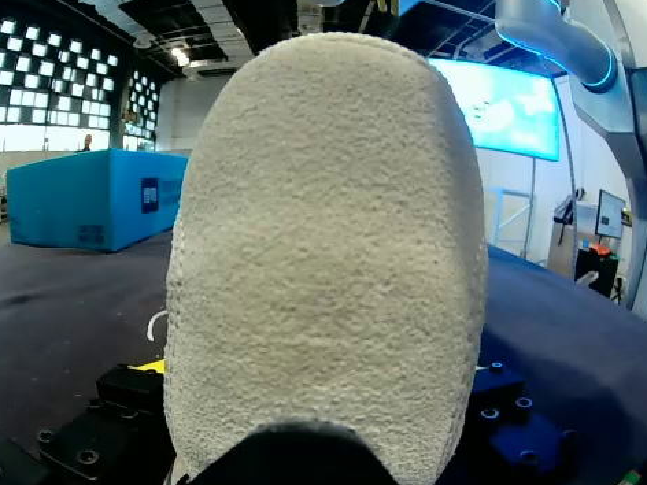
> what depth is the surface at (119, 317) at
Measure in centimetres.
17
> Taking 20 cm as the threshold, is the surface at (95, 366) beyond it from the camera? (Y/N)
N
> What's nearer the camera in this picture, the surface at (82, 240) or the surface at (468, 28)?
surface at (82, 240)
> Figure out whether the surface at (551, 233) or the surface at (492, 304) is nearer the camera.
surface at (492, 304)
